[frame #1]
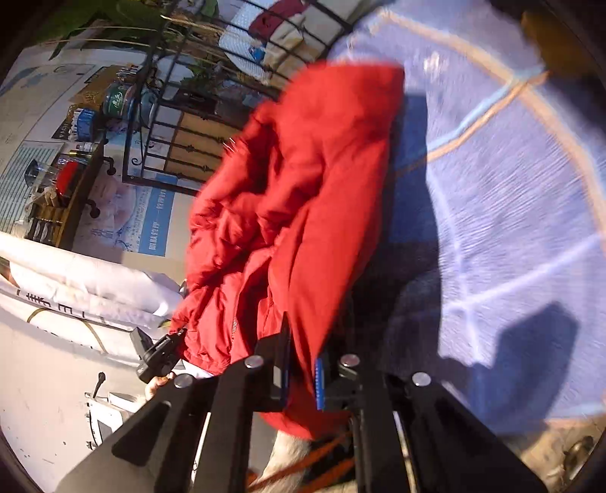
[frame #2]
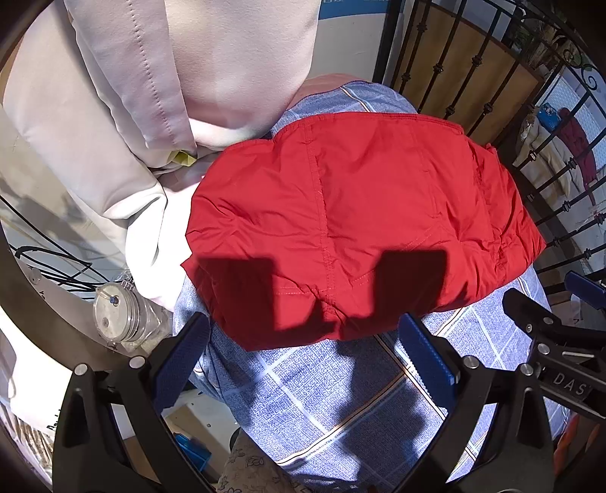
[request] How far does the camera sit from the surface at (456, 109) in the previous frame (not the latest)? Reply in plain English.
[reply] Close to 18.8 centimetres.
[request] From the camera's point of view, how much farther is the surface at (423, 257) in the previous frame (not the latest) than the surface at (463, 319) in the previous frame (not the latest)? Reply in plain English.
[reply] About 4.8 centimetres further away.
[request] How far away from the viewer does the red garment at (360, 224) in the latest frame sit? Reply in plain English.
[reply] The red garment at (360, 224) in the latest frame sits about 24.2 centimetres away.
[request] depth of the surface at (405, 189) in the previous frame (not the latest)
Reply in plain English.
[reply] Roughly 24.4 centimetres from the viewpoint.
